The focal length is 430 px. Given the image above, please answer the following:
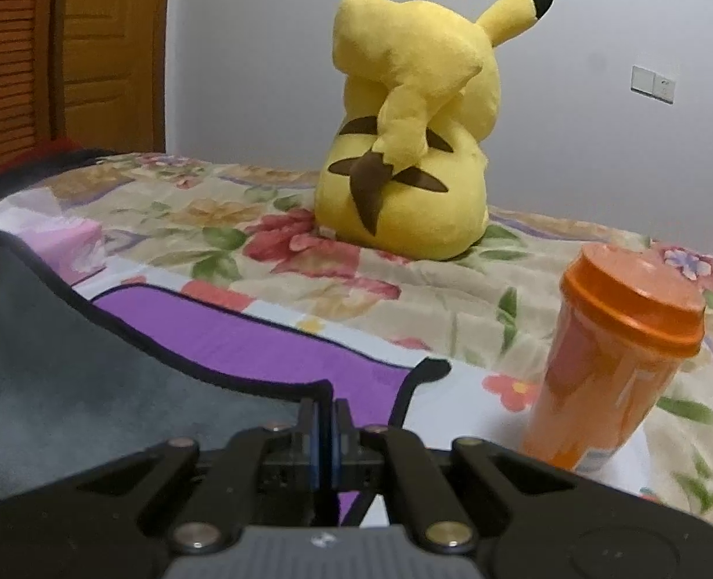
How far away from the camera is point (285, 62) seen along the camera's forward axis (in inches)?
59.16

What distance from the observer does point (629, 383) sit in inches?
6.51

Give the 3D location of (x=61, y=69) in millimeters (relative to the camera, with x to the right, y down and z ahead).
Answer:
(-651, -513, 707)

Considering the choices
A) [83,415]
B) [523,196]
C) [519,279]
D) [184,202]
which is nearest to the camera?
[83,415]

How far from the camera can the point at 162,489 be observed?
6.4 centimetres

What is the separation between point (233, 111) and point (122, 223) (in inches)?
49.79

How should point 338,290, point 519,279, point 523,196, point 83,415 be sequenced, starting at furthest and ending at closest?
point 523,196 > point 519,279 > point 338,290 > point 83,415

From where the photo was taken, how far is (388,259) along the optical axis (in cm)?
52.5

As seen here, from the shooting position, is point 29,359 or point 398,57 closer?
point 29,359

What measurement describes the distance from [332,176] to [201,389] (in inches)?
16.41

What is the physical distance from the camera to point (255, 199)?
0.74 meters

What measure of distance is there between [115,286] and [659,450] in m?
0.51

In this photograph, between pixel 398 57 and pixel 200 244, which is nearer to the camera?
pixel 398 57

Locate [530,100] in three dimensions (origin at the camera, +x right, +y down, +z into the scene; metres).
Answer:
(0.604, -0.648, 1.287)

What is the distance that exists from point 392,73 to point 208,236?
0.32 metres

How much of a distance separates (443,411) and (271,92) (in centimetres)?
161.3

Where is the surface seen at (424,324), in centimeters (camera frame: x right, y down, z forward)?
(6.6, 3.4, 41.2)

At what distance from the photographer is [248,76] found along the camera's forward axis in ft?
5.16

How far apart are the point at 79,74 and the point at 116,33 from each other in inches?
9.88

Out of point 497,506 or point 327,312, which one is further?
point 327,312

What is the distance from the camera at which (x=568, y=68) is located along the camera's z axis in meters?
1.19

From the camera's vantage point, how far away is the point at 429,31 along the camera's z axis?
435 millimetres

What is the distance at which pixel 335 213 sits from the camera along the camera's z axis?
21.74 inches
